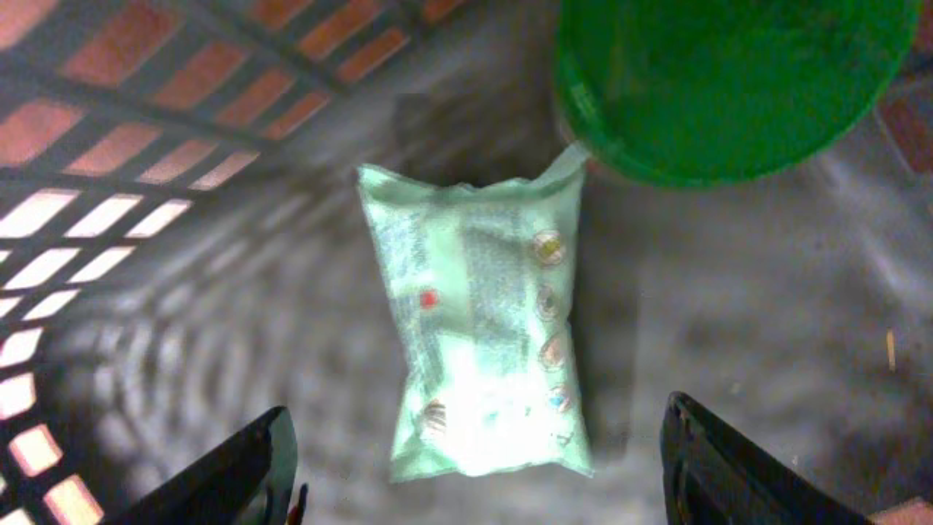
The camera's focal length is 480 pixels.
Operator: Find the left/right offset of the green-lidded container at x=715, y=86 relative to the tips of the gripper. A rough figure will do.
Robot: 0.05 m to the right
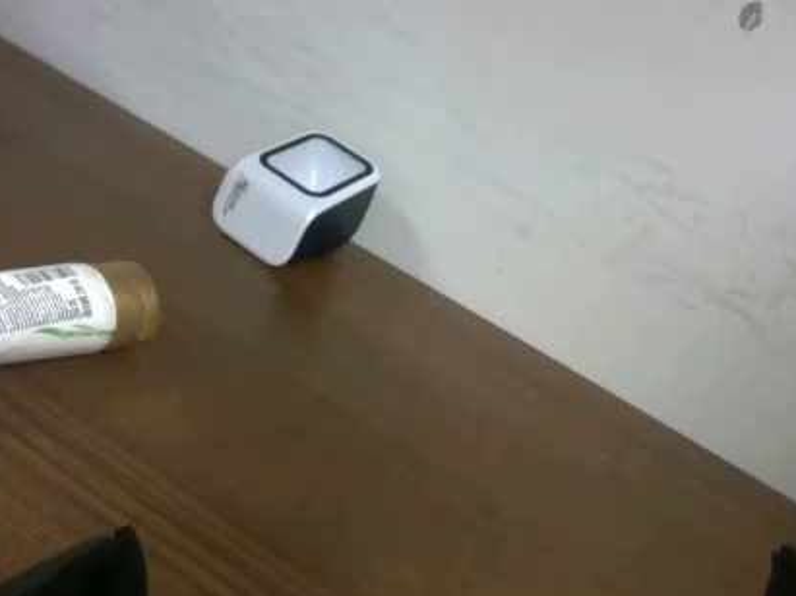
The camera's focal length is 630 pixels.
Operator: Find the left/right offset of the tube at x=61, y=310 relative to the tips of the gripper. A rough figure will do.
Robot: 0.19 m to the left
